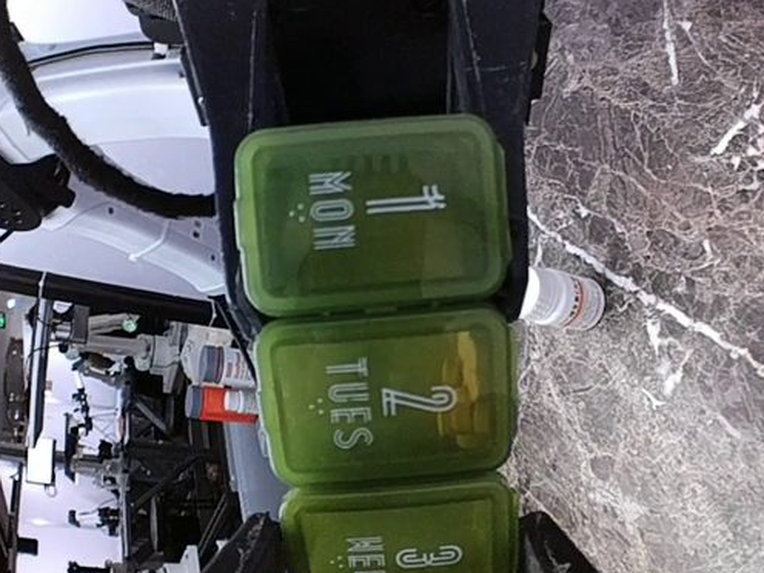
Along the tool's pointing axis, how far past the tip is the green container at [373, 214]? about 11 millimetres
in my own camera frame should I move up or down so I'm pointing straight at the green plastic compartment box at [381, 399] up
please estimate depth for the green plastic compartment box at [381, 399] about 80 millimetres
Is the green container at [373, 214] higher or lower than the gripper's aim point in the wrist camera, and by what distance? 61 millimetres up
In the left-right direction, how far is the green container at [373, 214] from the fingers? 4 millimetres left
